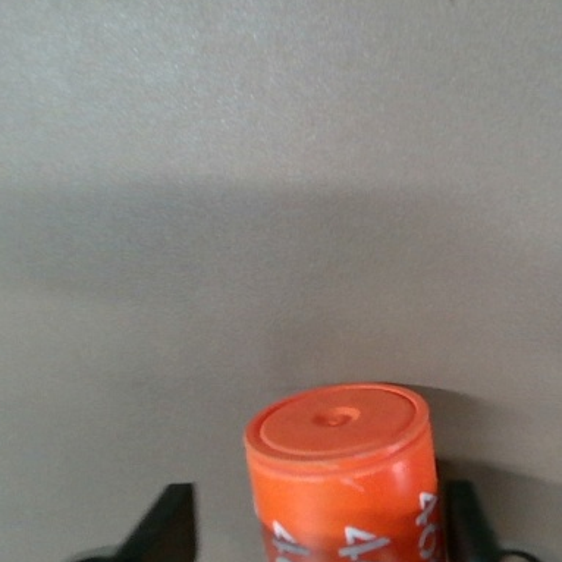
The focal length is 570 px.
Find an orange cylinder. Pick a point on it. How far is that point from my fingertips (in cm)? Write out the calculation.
Where the fingertips would meet: at (321, 506), depth ≈ 16.4 cm
Orange cylinder: at (341, 457), depth ≈ 12.1 cm
Forward = object depth − fingertip depth = 12.1 − 16.4 = -4.3 cm
Right of the fingertips ≈ 0.7 cm
Down from the fingertips ≈ -2.7 cm
Distance = √(forward² + right² + down²) = √((-4.3)² + 0.7² + (-2.7)²) = 5.1 cm
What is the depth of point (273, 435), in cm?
13.4
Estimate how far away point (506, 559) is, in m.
0.11
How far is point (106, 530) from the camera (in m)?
0.19
